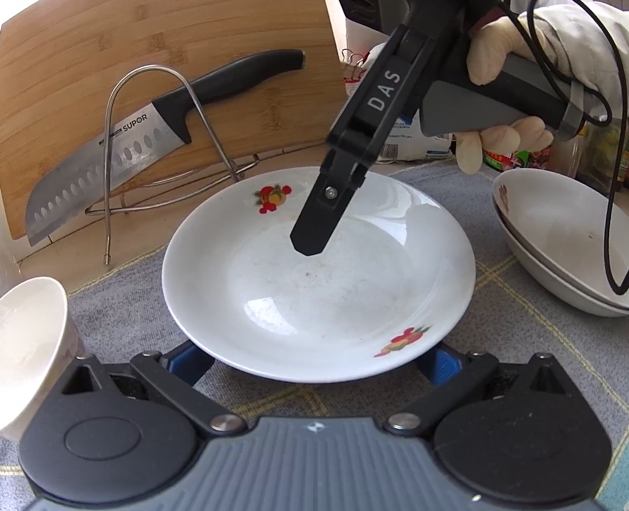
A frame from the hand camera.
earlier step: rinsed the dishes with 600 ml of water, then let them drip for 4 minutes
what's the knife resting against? the wooden cutting board
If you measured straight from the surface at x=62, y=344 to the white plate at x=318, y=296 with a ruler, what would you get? roughly 14.3 cm
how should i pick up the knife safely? by its black handle, blade pointing away
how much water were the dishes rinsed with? 600 ml
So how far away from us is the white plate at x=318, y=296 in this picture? roughly 17.3 cm
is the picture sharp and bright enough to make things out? yes, it's bright and mostly sharp, with some glare on the shiny dishes.
